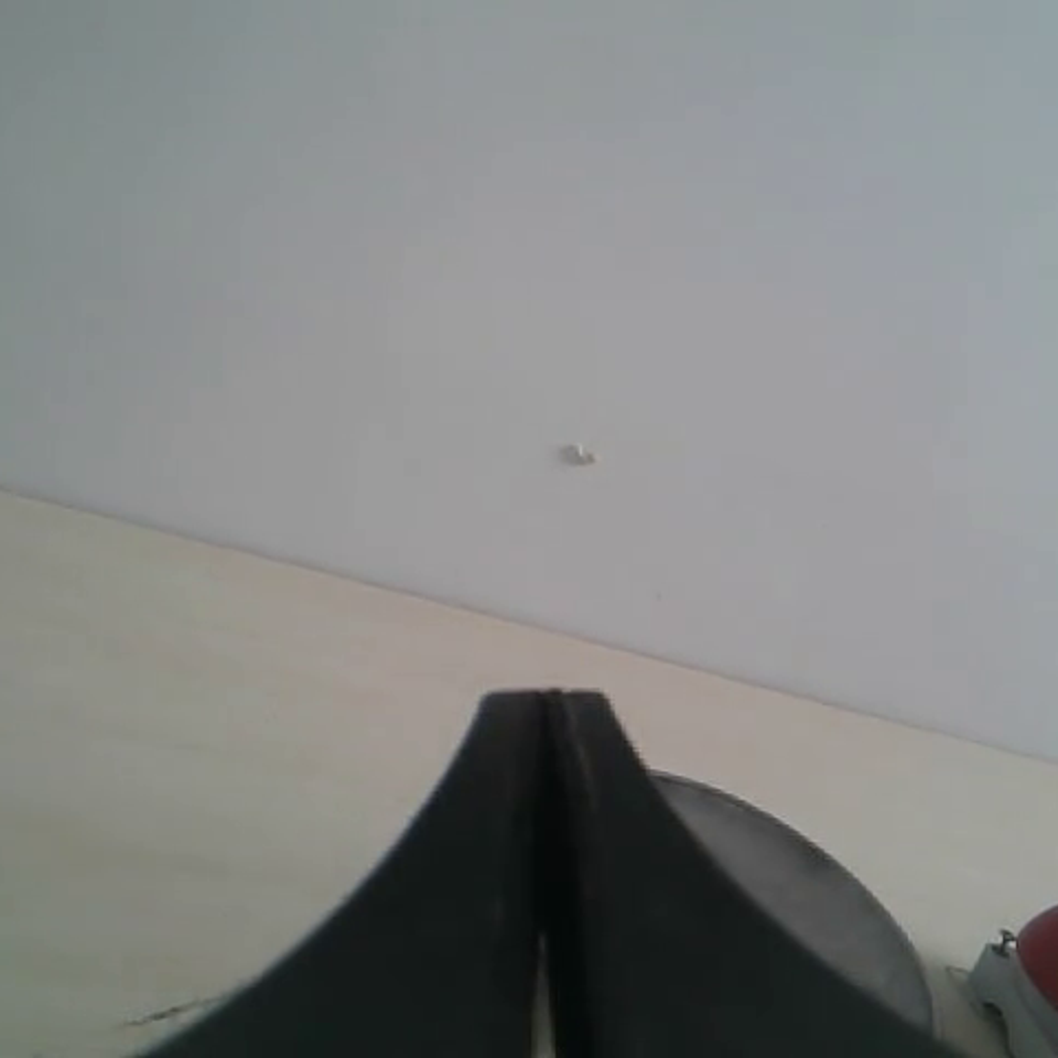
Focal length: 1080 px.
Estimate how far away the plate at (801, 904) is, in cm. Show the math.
Actual size ≈ 16.3 cm
Opposite edges: (661, 771), (931, 995)
Size in the image = √((931 - 661)² + (995 - 771)²) = 351 px
Depth = focal length × actual size / size in the image = 1080 × 16.3 / 351 = 50.2 cm
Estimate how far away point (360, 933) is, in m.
0.072
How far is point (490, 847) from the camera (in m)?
0.084
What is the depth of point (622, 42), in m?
0.589
